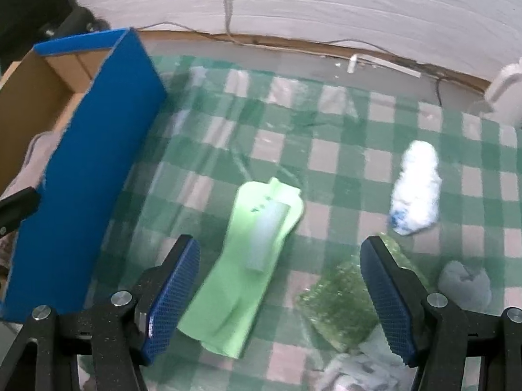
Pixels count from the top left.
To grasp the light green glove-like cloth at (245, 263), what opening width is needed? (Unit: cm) From the image, the width of the light green glove-like cloth at (245, 263) is estimated at 5 cm.
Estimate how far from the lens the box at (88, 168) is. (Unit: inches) Relative to the camera, the box at (88, 168) sits at a depth of 9 in.
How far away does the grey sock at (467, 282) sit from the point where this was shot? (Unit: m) The grey sock at (467, 282) lies at roughly 0.21 m from the camera.
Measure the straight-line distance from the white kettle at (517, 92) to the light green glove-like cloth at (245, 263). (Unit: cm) Measured point to point, the white kettle at (517, 92) and the light green glove-like cloth at (245, 263) are 76 cm apart.
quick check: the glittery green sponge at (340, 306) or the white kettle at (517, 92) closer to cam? Out of the glittery green sponge at (340, 306) and the white kettle at (517, 92), closest to the camera is the glittery green sponge.
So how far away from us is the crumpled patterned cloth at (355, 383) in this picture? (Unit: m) Seen from the camera, the crumpled patterned cloth at (355, 383) lies at a depth of 0.17 m.
